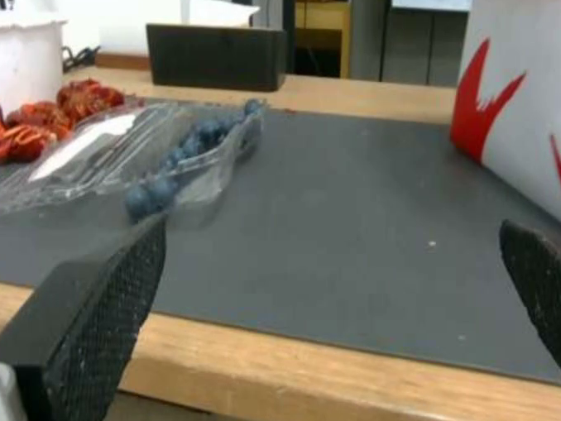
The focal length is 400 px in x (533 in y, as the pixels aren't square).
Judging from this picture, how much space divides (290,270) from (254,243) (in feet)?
0.126

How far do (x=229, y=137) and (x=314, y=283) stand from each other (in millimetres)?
145

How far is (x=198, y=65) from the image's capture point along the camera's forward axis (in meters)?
0.691

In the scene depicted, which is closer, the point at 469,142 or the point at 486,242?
the point at 486,242

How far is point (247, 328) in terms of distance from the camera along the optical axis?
8.88 inches

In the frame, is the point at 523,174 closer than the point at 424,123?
Yes

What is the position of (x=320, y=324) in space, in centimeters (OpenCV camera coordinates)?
(2.3, 4.9, 22.8)

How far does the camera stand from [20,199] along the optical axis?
0.326 metres

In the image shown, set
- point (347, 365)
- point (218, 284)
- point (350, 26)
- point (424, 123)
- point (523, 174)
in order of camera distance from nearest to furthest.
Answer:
1. point (347, 365)
2. point (218, 284)
3. point (523, 174)
4. point (424, 123)
5. point (350, 26)

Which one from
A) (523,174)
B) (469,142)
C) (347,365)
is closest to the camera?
(347,365)

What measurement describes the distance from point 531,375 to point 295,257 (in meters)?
0.149

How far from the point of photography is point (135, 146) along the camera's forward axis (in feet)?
1.204

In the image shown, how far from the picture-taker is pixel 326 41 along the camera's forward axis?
242.6cm

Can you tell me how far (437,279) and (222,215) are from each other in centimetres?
16.8

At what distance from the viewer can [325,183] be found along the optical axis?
0.382 meters

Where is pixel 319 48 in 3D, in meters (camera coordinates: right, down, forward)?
(0.241, -0.742, 2.443)

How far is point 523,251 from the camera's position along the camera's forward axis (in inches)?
4.18

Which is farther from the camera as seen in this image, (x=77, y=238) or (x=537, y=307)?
(x=77, y=238)

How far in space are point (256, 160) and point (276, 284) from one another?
0.183 metres

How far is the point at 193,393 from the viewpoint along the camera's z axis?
21.1 cm

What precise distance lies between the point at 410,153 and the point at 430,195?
0.311 ft

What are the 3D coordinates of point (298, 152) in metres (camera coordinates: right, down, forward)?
(0.020, -0.048, 0.448)

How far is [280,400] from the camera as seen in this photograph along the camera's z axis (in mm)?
197
